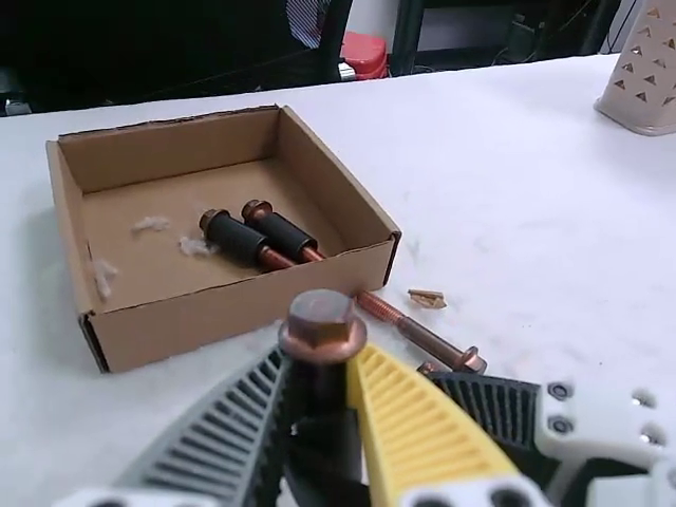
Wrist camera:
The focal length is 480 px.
Relative to the spot at pixel (245, 295), how far back does the spot at pixel (419, 237) sit? I need it in mm.
91
Is the spot at pixel (20, 243) more distant from the camera than 100 millimeters?
yes
For this image, determine the depth of the spot at pixel (374, 468). I need it in mm.
88
ok so the spot at pixel (513, 144) and the spot at pixel (238, 333), which one is further away from the camera in this shot
spot at pixel (513, 144)
Compute the norm of the vector from the spot at pixel (419, 237) to the spot at pixel (238, 333). I need it in mm.
157
Depth reading at the spot at pixel (210, 402)? I need it in mm.
99
